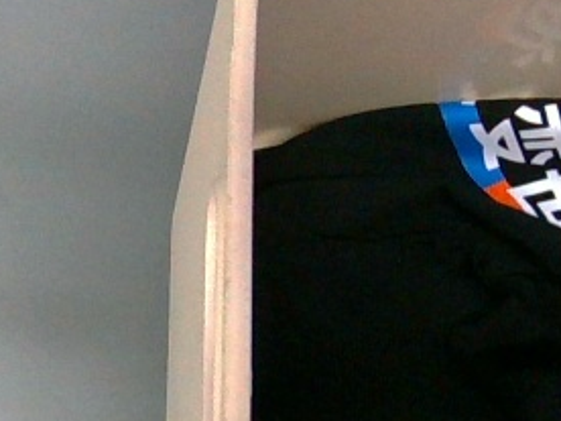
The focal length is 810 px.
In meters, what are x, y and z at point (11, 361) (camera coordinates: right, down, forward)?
(-0.117, 0.065, 0.337)

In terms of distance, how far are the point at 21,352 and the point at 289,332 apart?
12.3cm

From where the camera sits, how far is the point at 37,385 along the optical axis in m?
0.336

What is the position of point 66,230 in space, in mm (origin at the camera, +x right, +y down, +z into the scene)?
(-96, 9, 356)

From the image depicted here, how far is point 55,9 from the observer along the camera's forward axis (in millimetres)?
382

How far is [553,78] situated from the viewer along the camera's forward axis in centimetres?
32.0

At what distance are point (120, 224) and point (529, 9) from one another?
18.4 centimetres

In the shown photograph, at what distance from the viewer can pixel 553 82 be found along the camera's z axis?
32.2 centimetres

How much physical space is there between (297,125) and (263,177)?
0.027 meters

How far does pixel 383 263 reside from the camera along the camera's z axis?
0.314 m

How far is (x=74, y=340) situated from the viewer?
344 mm

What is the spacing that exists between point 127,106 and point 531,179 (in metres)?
0.174

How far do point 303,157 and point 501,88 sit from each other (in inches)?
2.99

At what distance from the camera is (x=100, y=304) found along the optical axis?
0.350 m

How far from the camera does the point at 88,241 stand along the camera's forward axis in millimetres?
356

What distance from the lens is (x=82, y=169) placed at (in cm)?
36.4

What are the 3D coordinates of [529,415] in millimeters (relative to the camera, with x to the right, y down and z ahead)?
(86, 72, 295)

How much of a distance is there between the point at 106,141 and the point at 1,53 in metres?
0.065
